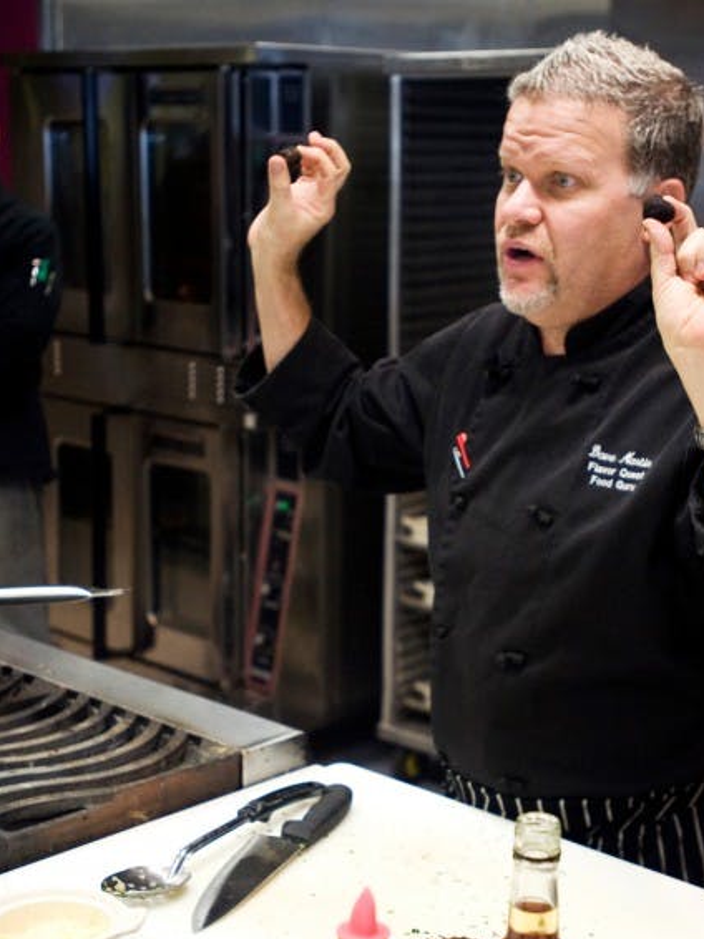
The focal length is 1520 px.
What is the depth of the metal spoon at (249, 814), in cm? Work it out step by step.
Edge pixels: (114, 896), (326, 785)
True span across the line of sight: about 24.1 cm
Span in the image = sqrt((326 - 114)^2 + (896 - 785)^2) = 239 px
Distance = focal length * true span / span in the image = 1520 * 24.1 / 239 = 153.3 cm
